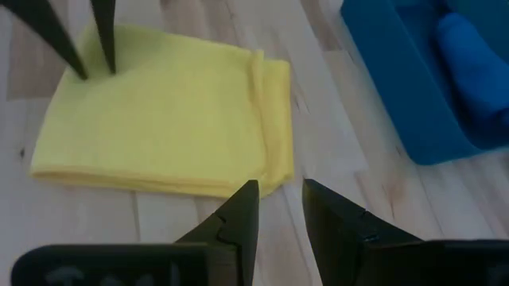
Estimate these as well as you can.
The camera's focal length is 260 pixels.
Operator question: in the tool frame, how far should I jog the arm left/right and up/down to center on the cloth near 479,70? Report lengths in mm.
right: 251 mm; up: 32 mm

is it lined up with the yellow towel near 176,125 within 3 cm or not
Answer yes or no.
no

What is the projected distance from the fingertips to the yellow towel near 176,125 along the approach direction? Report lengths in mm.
approx. 112 mm

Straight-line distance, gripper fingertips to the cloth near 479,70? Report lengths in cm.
approx. 33.0 cm

